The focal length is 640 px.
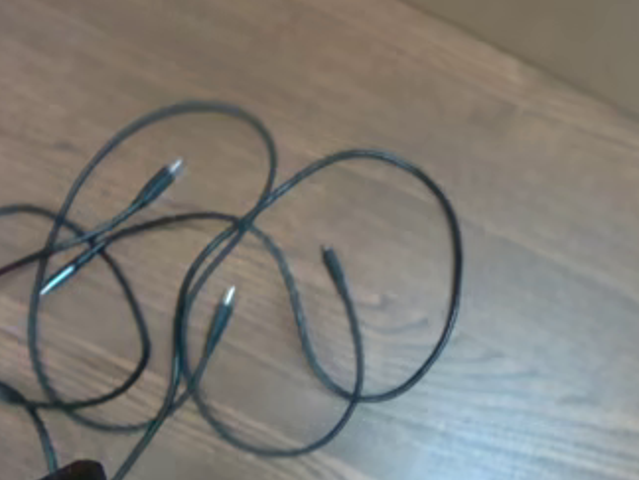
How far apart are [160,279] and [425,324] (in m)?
0.197

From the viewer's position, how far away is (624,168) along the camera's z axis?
53.2cm

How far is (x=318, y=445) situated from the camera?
0.451 meters

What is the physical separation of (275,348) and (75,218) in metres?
0.175

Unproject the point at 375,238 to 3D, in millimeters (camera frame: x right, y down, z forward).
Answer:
(46, -1, 506)

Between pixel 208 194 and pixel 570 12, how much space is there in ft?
1.046

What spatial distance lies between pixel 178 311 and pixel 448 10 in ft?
1.118

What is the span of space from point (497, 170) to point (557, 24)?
12.8cm

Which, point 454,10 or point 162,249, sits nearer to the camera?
point 162,249

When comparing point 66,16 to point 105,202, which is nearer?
point 105,202

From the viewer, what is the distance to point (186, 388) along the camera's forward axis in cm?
46.6

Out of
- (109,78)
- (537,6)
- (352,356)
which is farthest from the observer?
(109,78)

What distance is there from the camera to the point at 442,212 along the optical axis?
51.4 centimetres

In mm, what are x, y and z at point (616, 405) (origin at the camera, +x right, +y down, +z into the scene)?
(230, 129, 463)

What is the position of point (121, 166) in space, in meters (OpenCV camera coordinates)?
(-0.146, -0.054, 0.520)

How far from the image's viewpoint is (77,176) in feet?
1.695

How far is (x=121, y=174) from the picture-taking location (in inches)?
20.40

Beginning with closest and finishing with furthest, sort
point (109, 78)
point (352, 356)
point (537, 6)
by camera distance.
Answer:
point (352, 356), point (537, 6), point (109, 78)

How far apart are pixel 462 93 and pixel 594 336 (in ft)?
0.771

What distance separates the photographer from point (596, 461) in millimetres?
449

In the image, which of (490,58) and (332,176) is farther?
(490,58)

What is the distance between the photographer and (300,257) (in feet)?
1.636

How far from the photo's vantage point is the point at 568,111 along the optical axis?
1.801ft
